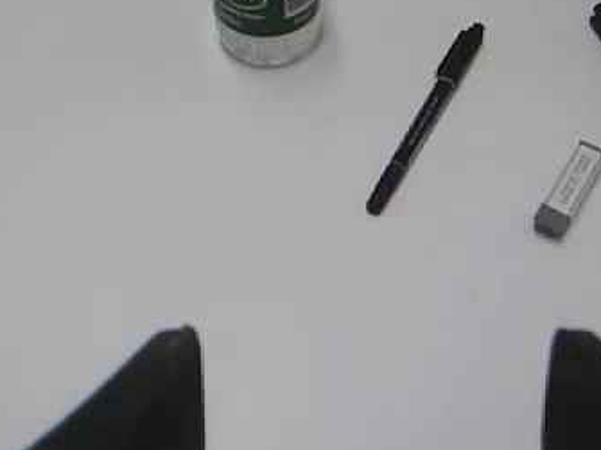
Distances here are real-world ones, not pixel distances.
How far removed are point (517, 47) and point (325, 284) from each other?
0.614ft

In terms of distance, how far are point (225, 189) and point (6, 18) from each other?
0.574 feet

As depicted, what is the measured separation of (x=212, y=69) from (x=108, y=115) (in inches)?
2.40

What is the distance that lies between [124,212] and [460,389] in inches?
6.93

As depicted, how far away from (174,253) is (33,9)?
188mm

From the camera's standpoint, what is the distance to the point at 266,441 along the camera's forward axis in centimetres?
36.4

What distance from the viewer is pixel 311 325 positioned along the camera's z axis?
392 millimetres

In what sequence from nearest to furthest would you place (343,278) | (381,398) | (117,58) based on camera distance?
(381,398) < (343,278) < (117,58)

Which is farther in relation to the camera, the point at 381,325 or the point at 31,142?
the point at 31,142

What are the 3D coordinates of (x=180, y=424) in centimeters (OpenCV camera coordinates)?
(-1.4, 2.4, 10.9)

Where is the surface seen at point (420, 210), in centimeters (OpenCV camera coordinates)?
(5.8, -0.7, 42.4)

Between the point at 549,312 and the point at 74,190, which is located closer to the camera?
the point at 549,312

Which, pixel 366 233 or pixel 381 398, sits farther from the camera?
pixel 366 233

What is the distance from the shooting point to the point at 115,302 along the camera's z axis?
400 mm

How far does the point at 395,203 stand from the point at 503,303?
0.071 m

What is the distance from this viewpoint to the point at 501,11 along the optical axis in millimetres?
502

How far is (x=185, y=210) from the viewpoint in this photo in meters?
0.427

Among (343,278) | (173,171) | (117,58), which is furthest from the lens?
(117,58)

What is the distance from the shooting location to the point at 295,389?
375 millimetres

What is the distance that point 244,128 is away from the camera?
17.87 inches

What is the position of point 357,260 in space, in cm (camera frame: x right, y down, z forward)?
(2.7, 1.7, 41.0)

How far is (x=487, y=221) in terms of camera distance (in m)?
0.420

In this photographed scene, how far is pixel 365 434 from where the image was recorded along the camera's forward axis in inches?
14.33
